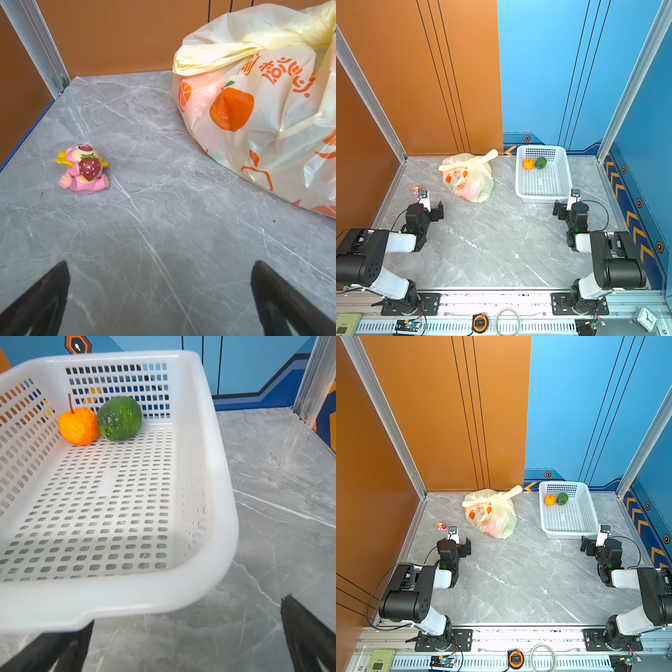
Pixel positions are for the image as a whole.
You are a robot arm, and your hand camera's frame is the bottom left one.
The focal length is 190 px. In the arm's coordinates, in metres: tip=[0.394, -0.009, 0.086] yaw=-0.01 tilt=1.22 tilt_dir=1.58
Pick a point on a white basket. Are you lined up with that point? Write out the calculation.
White basket: pixel (70, 606)
Spot straight below the gripper: (185, 606)
Gap right in the image ≈ -0.044 m
Gap up in the image ≈ -0.005 m
Image right, in the arm's axes = (cos(yaw), sin(yaw)) = (cos(-0.01), sin(-0.01)) = (1.000, -0.010)
Image up, in the arm's axes = (-sin(yaw), cos(yaw)) = (0.010, 1.000)
Move = gap right × image right + gap up × image up = -0.044 × (1.000, -0.010) + (-0.005) × (0.010, 1.000) = (-0.044, -0.005) m
Target = tip + move = (0.394, -0.009) + (-0.044, -0.005) = (0.350, -0.014) m
Length of the move = √((-0.044)² + (-0.005)²) = 0.044 m
Lined up (within 0.02 m)? 0.044 ≥ 0.02, so no
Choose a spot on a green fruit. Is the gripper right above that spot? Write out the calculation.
Green fruit: pixel (119, 418)
Spot straight below the gripper: (185, 606)
Gap right in the image ≈ -0.103 m
Gap up in the image ≈ 0.255 m
Image right, in the arm's axes = (cos(yaw), sin(yaw)) = (cos(-0.01), sin(-0.01)) = (1.000, -0.010)
Image up, in the arm's axes = (-sin(yaw), cos(yaw)) = (0.010, 1.000)
Move = gap right × image right + gap up × image up = -0.103 × (1.000, -0.010) + 0.255 × (0.010, 1.000) = (-0.100, 0.256) m
Target = tip + move = (0.394, -0.009) + (-0.100, 0.256) = (0.294, 0.247) m
Length of the move = √((-0.100)² + 0.256²) = 0.275 m
Lined up (within 0.02 m)? 0.275 ≥ 0.02, so no
